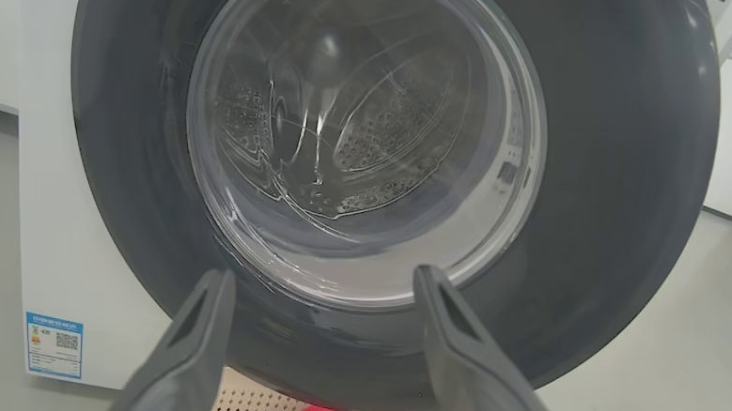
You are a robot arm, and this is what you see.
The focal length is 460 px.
**How distant is point (673, 136) from point (237, 155)? Report lengths in cm. A rough figure will do.**
34 cm

**What depth would a depth sensor at the camera report for point (649, 397)? Report lengths in cm. A rough figure will do.**
104 cm

**How far is point (573, 223) from where the picture was taken? Report lengths in cm. A rough figure will do.**
35 cm

**Depth ordering question: point (215, 184) in front of point (673, 136) relative to the camera? True or false?**
False

**Is point (682, 182) out past 20 cm from the camera? True or false?**
True

